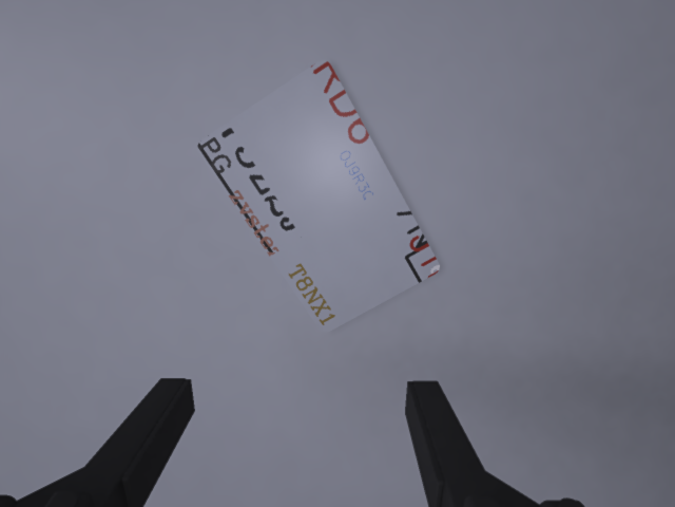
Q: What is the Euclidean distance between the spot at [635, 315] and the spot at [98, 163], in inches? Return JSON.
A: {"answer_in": 8.4}
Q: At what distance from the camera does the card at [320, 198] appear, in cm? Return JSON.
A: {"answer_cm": 12.7}
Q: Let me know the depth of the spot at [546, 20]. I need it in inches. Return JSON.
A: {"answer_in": 4.5}
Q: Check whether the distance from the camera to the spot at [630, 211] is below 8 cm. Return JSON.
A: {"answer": false}
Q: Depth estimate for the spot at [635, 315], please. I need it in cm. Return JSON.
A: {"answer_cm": 14.2}
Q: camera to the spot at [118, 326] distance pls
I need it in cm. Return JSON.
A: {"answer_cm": 14.2}
